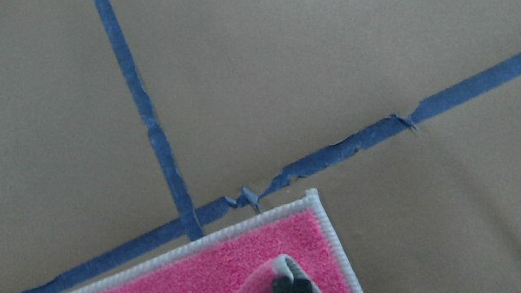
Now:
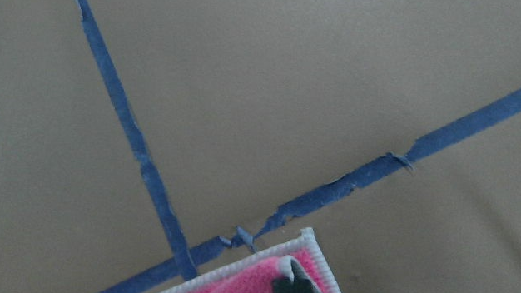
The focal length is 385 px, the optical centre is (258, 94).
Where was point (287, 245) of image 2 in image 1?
[292, 205]
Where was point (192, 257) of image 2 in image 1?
[198, 217]
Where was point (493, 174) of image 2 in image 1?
[497, 134]
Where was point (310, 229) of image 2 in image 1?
[315, 190]
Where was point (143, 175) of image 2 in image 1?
[150, 137]
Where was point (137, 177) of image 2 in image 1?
[144, 140]
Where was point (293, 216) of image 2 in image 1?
[298, 176]
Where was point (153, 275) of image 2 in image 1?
[159, 234]
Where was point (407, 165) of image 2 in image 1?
[411, 126]
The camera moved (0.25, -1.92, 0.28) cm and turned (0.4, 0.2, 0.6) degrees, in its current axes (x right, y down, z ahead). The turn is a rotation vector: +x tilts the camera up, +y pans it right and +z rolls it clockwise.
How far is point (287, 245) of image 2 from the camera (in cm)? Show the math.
Same point in image 1: (292, 205)
Lens distortion: small
With the camera's turn undone = (292, 205) rotated by (-0.4, -0.2, -0.6) degrees = (292, 208)
Disparity in y = 208 - 245 = -37 px
Pixels from centre = 208 - 94 = 114 px
Depth = (focal length × move down - pixels from centre × move ahead) / disparity = (385 × (-1.92) - 114 × 0.28) / (-37) = (-739.2 - 31.92) / (-37) = -771.12 / (-37) = 20.8 cm
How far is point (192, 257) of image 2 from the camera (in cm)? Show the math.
Same point in image 1: (198, 217)
Lens distortion: small
With the camera's turn undone = (198, 217) rotated by (-0.4, -0.2, -0.6) degrees = (198, 221)
Disparity in y = 221 - 257 = -36 px
Pixels from centre = 221 - 94 = 127 px
Depth = (focal length × move down - pixels from centre × move ahead) / disparity = (385 × (-1.92) - 127 × 0.28) / (-36) = (-739.2 - 35.56) / (-36) = -774.76 / (-36) = 21.5 cm
